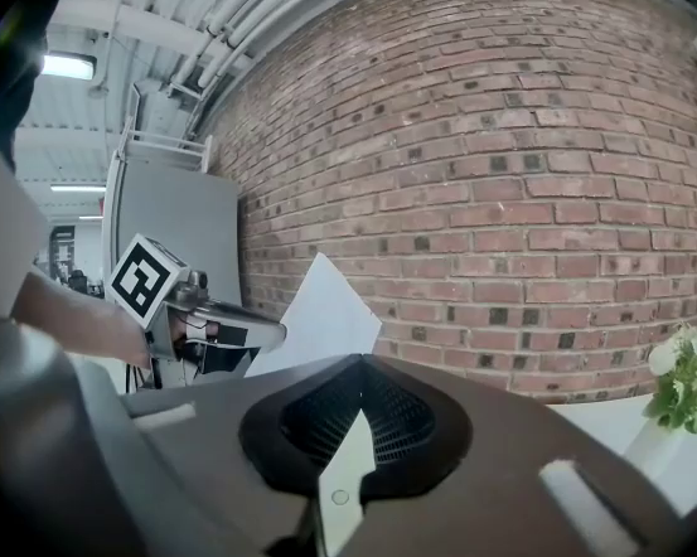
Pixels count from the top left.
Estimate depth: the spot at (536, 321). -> The z-distance from the camera to the spot at (536, 321) is 31.1 centimeters.
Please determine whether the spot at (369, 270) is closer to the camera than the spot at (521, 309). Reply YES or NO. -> NO
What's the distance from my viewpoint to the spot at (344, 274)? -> The spot at (344, 274) appears at a camera distance of 58.4 centimeters.
